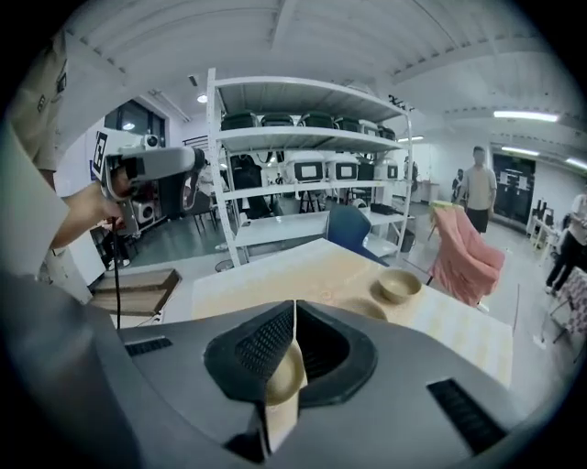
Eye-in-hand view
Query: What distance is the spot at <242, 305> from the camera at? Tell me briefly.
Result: Roughly 33.9 centimeters.
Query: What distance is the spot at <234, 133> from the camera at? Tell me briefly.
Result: Roughly 76.2 centimeters.
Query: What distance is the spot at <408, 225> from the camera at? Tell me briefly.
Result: Roughly 238.9 centimeters.
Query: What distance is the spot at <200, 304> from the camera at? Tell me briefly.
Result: Roughly 33.4 centimeters.
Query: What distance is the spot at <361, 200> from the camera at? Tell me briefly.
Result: Roughly 208.6 centimeters.
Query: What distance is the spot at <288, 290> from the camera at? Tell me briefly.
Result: Roughly 38.7 centimeters.
